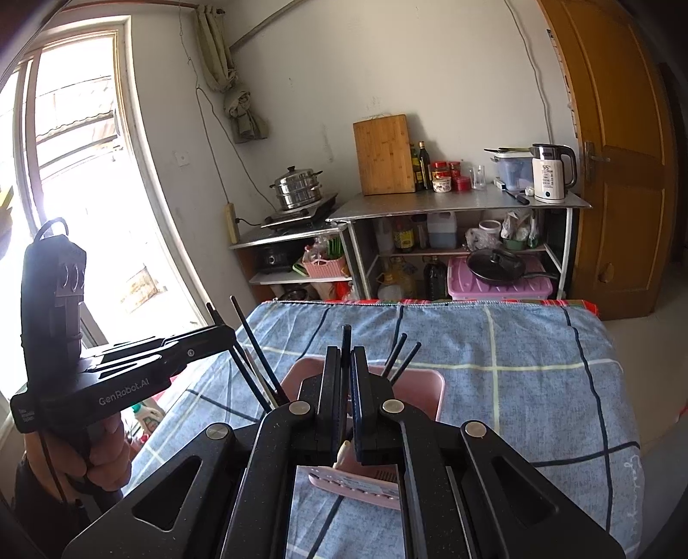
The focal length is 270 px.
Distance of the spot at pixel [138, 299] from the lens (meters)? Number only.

3.04

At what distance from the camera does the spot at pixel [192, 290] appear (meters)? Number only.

1.29

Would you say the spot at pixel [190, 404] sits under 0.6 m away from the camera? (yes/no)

Yes

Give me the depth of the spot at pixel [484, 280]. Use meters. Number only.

1.06

